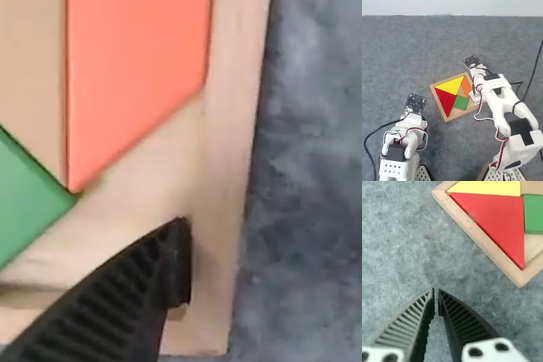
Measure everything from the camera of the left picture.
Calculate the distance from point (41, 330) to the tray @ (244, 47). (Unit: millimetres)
60 millimetres

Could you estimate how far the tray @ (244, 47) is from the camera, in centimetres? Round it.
10 centimetres

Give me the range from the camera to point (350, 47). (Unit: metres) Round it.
0.11 metres

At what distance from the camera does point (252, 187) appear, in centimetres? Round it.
12 centimetres

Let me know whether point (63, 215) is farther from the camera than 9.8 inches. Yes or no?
no

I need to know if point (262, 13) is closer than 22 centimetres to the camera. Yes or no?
yes

